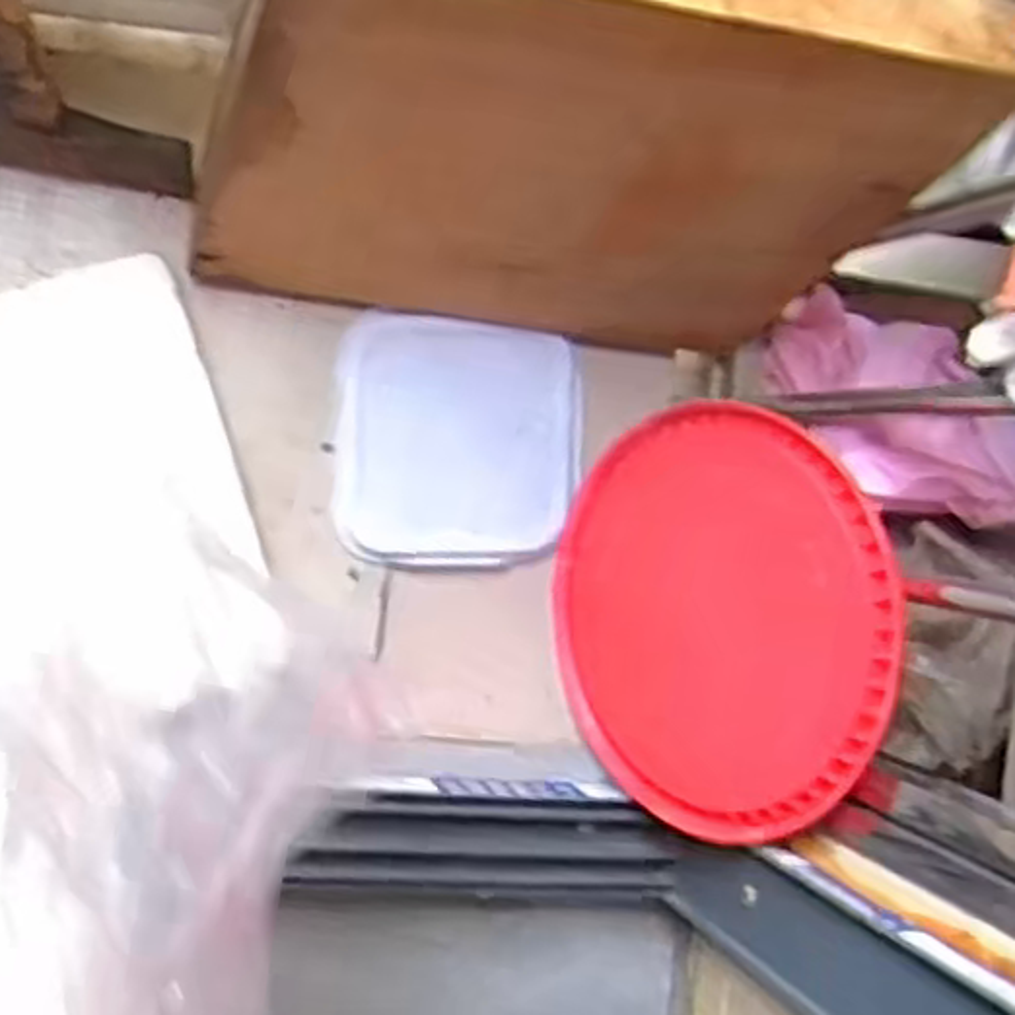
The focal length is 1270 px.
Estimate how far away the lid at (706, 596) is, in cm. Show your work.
Opposite edges: (731, 402), (731, 847)
Actual span ≈ 31.2 cm
Span in the image = 847 − 402 = 445 px
Depth = focal length × actual span ÷ span in the image = 1270 × 31.2 ÷ 445 = 89.0 cm
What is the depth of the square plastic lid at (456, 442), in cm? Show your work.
Opposite edges: (456, 319), (456, 569)
Actual span ≈ 19.6 cm
Span in the image = 569 − 319 = 250 px
Depth = focal length × actual span ÷ span in the image = 1270 × 19.6 ÷ 250 = 99.6 cm
